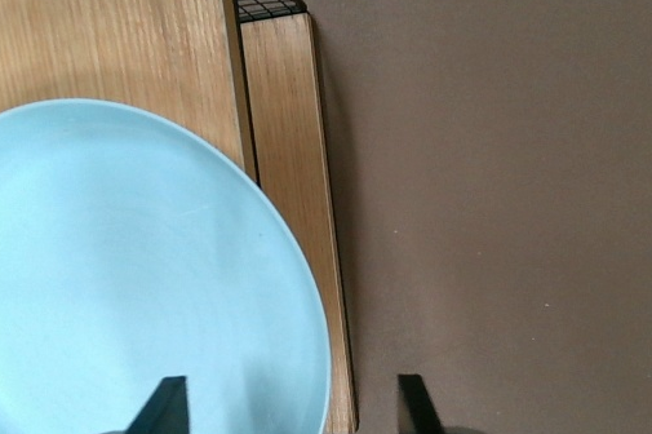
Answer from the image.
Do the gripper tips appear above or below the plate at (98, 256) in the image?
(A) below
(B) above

(A) below

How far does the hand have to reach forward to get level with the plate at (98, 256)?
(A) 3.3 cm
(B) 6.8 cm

(A) 3.3 cm

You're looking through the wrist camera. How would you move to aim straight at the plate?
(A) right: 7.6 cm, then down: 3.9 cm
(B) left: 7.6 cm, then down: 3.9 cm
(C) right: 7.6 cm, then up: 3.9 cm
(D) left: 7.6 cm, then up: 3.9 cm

(D) left: 7.6 cm, then up: 3.9 cm

